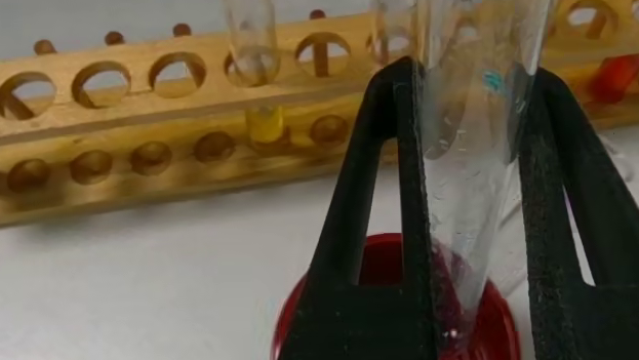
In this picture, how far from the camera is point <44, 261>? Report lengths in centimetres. 34.1
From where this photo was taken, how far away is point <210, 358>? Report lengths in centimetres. 31.6
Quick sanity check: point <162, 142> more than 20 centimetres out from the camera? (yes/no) Yes.
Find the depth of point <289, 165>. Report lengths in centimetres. 33.6
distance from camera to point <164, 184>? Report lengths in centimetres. 33.7
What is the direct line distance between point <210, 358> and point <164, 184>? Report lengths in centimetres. 8.5
